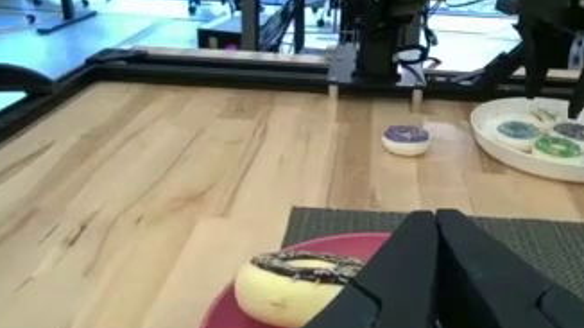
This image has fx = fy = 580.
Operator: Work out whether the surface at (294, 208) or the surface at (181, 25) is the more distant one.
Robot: The surface at (181, 25).
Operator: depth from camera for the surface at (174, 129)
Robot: 64.1 centimeters.
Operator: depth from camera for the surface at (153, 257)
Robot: 42.5 centimeters.
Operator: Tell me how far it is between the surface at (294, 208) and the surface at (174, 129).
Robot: 21.4 centimeters.
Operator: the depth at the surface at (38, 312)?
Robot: 37.3 centimeters.
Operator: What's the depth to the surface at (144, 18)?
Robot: 433.2 centimeters.
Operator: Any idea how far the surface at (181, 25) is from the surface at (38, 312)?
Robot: 391.1 centimeters.
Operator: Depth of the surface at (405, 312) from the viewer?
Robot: 6.6 centimeters.
